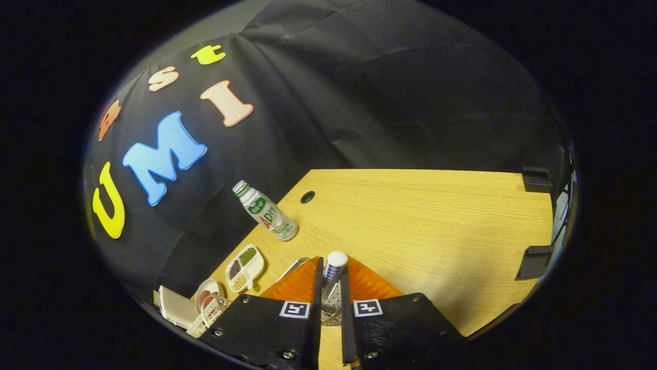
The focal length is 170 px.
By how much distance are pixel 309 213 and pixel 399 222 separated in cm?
27.1

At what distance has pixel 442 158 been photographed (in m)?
0.610

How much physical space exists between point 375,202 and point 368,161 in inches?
19.64

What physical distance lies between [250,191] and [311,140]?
584 millimetres

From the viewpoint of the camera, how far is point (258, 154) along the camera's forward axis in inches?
26.91

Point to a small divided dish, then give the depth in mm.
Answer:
[245, 267], 368 mm

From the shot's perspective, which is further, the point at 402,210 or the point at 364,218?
the point at 364,218

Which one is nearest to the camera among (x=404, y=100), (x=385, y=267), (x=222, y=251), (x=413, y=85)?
(x=385, y=267)

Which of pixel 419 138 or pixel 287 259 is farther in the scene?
pixel 419 138

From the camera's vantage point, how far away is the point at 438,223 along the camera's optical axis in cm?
24.8

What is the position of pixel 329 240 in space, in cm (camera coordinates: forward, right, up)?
(36.0, -0.9, -12.4)

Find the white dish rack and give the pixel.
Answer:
[208, 314]

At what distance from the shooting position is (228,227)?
0.596m

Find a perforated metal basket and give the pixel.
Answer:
[331,308]

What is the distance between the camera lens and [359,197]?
434 millimetres

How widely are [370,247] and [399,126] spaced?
57.9 centimetres

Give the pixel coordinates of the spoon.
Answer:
[336,261]

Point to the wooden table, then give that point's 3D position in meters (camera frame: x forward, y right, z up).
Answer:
(421,225), at (0.265, 0.158, -0.070)

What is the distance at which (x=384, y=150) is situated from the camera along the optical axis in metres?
0.743

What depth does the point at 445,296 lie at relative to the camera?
0.140m

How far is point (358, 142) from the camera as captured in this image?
77.2 centimetres

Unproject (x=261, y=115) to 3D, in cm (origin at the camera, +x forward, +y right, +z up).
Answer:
(66.3, -34.0, 41.2)

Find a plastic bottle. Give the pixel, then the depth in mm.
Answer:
(267,213), 353 mm
